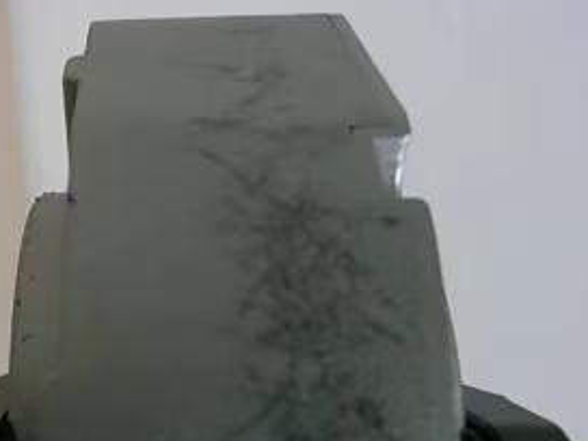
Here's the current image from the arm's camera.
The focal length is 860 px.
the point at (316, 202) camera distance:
7.8 cm
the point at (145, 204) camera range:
7.7 cm
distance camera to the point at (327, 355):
6.8 cm
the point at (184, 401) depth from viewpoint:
6.5 cm
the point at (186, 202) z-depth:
7.8 cm
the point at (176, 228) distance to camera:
7.6 cm
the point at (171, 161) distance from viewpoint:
8.1 cm
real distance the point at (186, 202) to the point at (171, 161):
0.6 cm
